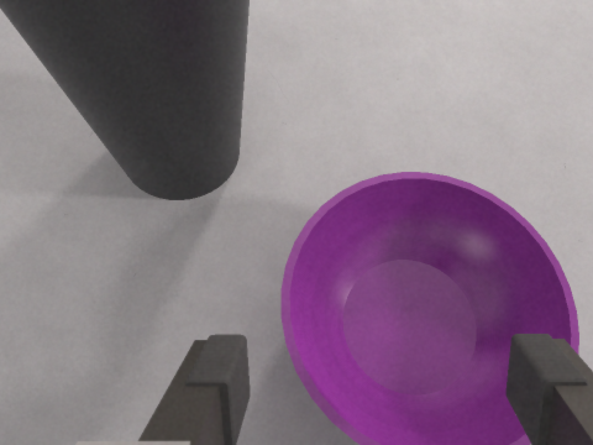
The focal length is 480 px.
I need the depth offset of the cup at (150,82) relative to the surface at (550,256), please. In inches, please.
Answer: -1.4
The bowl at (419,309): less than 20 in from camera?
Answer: Yes
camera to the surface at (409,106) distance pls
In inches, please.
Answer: 9.6
